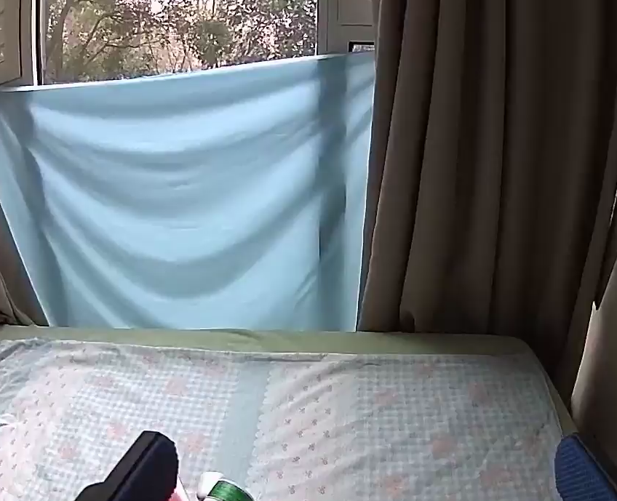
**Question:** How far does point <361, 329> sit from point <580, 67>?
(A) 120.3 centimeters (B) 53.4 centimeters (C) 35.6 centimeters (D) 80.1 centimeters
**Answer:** D

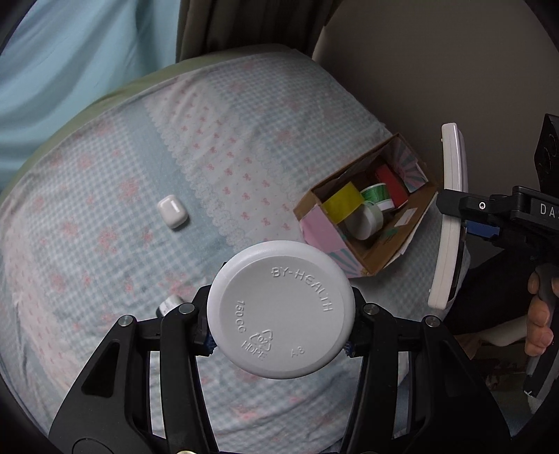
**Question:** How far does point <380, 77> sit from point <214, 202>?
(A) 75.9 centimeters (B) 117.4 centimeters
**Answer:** A

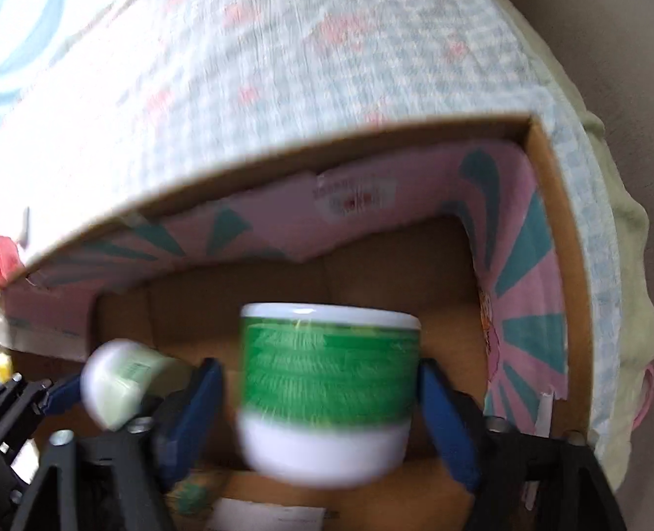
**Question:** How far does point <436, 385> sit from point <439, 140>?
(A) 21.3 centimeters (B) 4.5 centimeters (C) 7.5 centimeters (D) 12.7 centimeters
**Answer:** C

